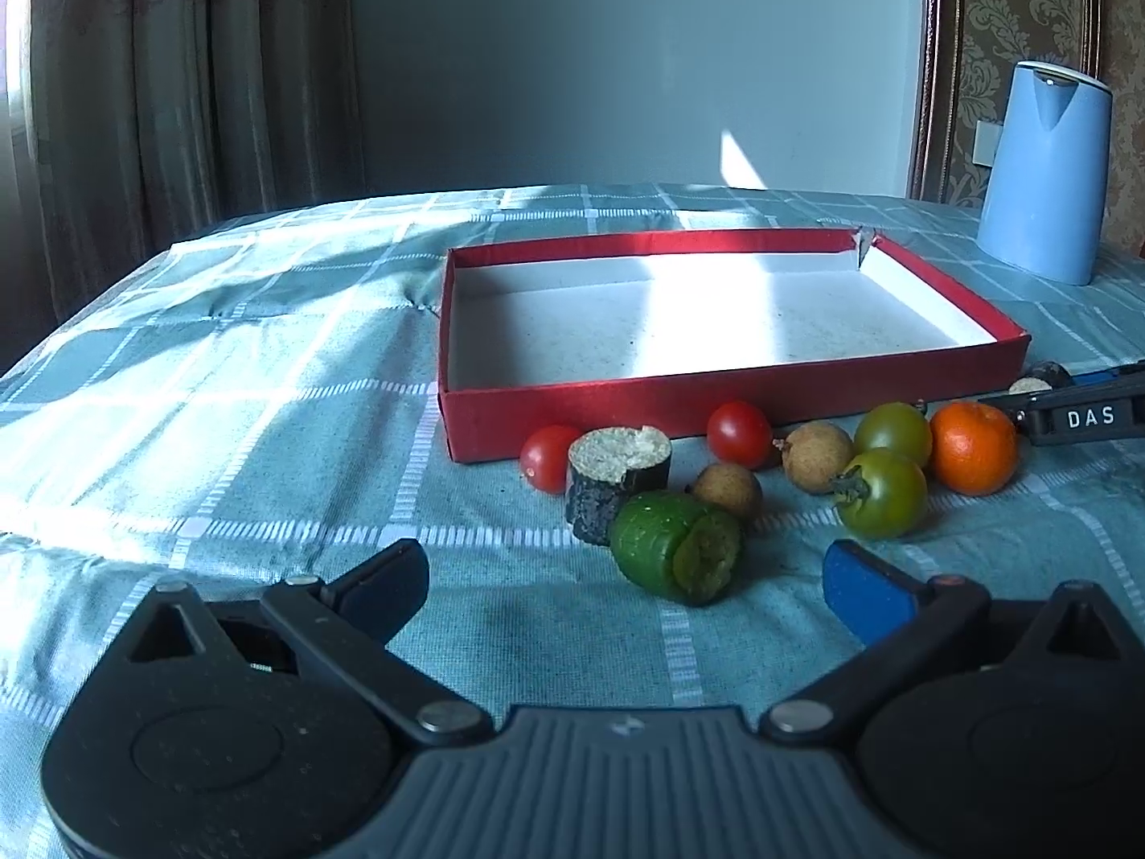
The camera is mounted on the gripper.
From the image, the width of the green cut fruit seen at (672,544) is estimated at 3.9 centimetres.
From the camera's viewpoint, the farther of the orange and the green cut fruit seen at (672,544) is the orange.
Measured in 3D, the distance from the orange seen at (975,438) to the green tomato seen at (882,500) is 6.3 centimetres.
